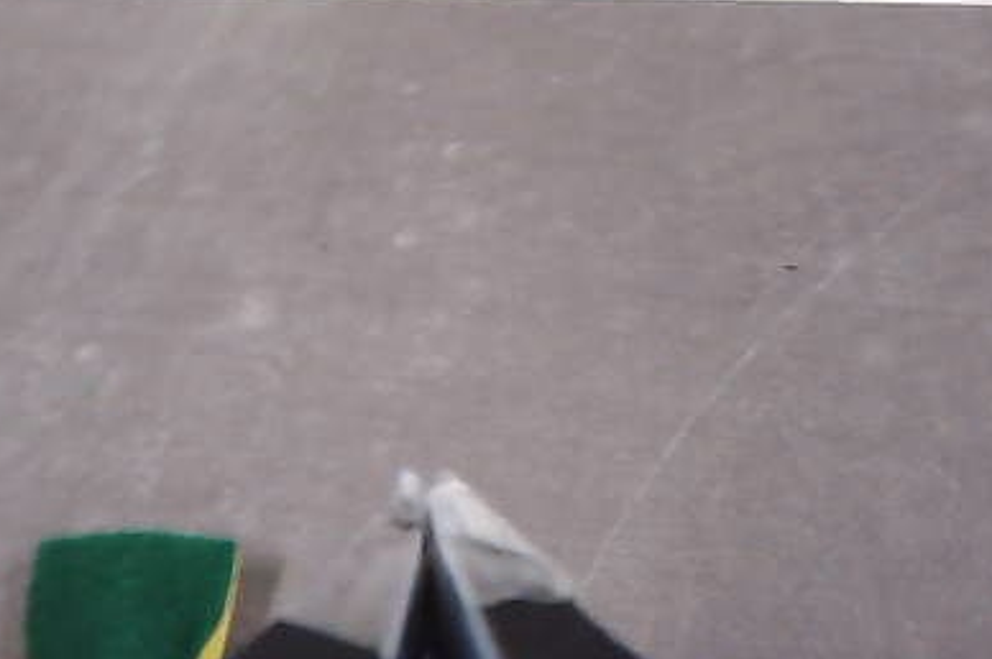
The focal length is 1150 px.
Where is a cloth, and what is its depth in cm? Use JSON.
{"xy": [131, 629], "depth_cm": 35.7}
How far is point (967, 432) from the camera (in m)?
0.462
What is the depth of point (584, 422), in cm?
46.9
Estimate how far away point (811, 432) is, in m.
0.463
